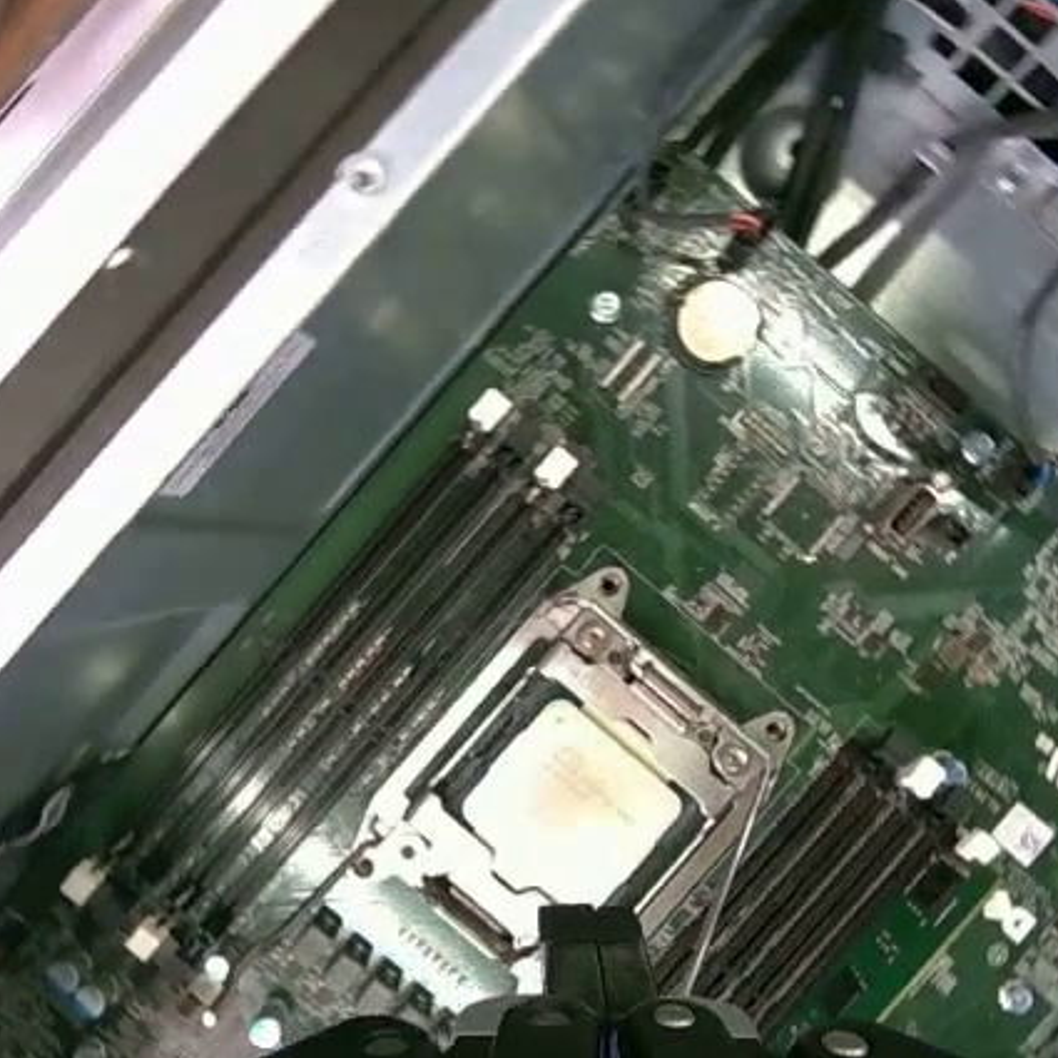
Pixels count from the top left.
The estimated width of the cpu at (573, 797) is 4 centimeters.
